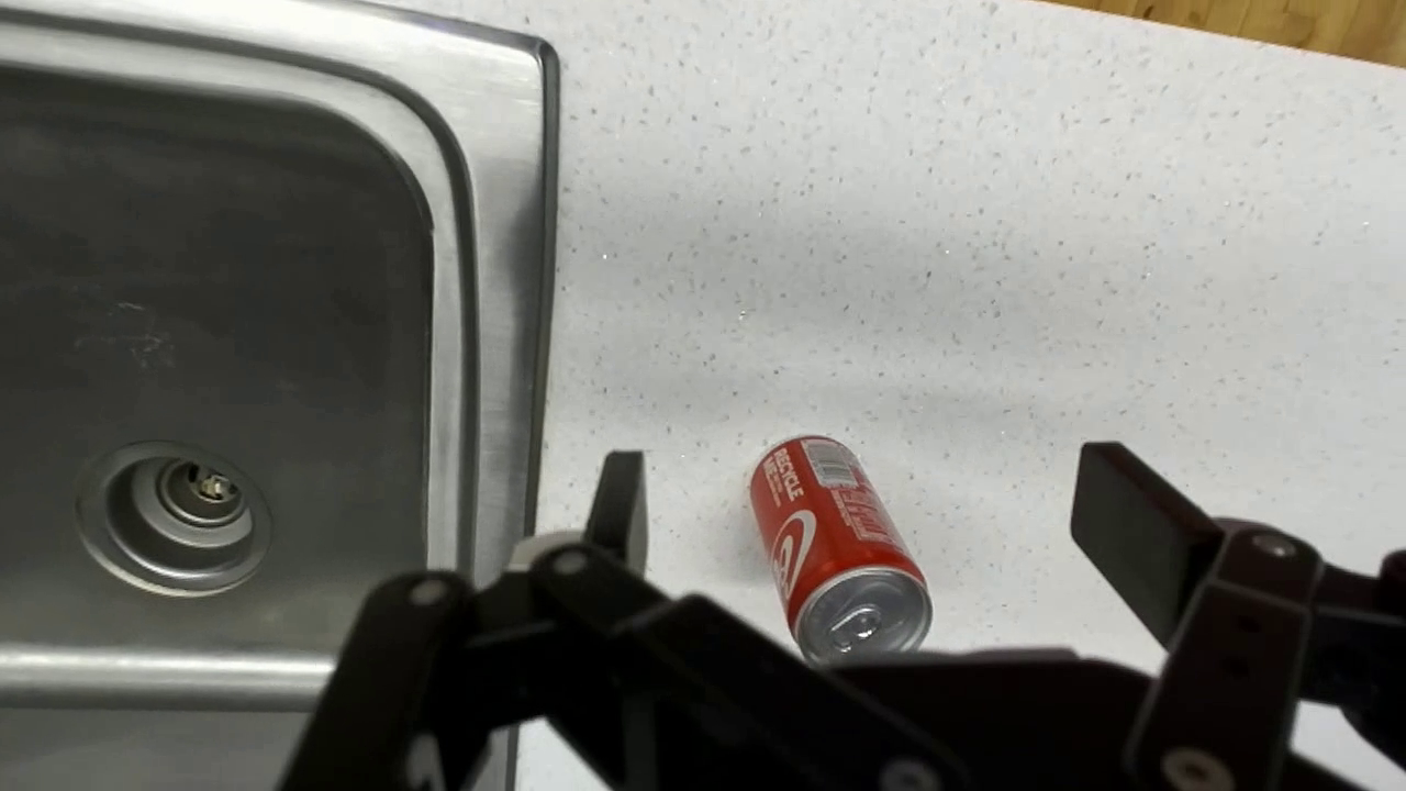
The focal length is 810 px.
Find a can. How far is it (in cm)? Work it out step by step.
Position in the image: (818, 517)
Edges: (773, 569), (897, 531)
Span in the image = √((897 − 773)² + (569 − 531)²) = 130 px
Physical span ≈ 5.3 cm
Depth = focal length × physical span / span in the image = 810 × 5.3 / 130 = 33.0 cm
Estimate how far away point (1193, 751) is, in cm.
7.3
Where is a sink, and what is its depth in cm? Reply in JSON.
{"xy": [275, 285], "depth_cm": 44.9}
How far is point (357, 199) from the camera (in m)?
0.43
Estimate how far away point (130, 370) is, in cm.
46.8
